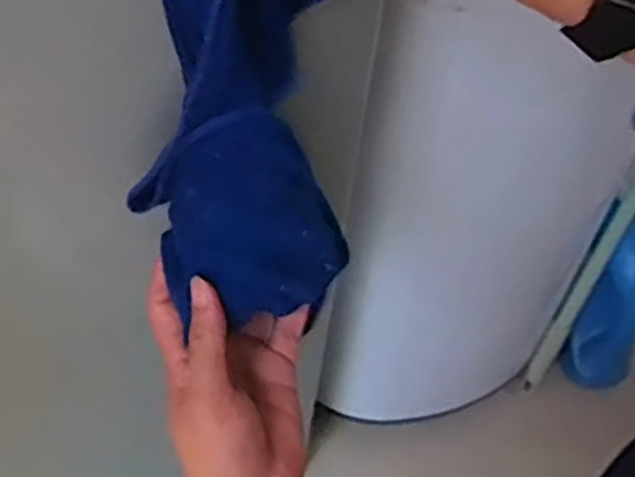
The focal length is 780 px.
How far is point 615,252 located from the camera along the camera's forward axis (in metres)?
1.027

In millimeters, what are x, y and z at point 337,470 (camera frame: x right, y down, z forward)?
(21, 278, 990)

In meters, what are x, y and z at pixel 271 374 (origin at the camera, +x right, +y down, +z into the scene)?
(-0.026, 0.074, 0.440)

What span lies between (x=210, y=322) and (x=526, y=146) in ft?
2.129

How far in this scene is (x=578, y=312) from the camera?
3.534 ft

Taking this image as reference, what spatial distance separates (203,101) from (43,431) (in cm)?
63.8

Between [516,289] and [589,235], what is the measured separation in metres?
0.110

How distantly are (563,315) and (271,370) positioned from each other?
723mm

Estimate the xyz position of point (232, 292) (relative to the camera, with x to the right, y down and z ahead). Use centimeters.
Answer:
(-4.4, 2.8, 40.4)

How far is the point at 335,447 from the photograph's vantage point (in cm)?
100.0

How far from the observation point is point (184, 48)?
0.378m

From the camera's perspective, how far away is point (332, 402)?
1.016m

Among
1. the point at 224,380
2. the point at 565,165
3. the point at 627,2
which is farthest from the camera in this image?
the point at 565,165

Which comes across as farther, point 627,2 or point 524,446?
point 524,446

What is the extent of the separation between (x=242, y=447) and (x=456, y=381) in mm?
710

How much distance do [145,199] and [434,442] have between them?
72.4 cm

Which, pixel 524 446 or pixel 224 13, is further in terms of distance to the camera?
pixel 524 446

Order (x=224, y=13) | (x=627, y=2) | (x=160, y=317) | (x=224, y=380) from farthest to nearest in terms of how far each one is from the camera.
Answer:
(x=160, y=317) → (x=224, y=380) → (x=224, y=13) → (x=627, y=2)

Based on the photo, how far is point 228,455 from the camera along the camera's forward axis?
38.6 centimetres

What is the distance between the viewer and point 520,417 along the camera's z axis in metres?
1.089

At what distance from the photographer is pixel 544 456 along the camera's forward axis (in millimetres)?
1085

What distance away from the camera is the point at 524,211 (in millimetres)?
997

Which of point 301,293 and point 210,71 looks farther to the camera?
point 301,293
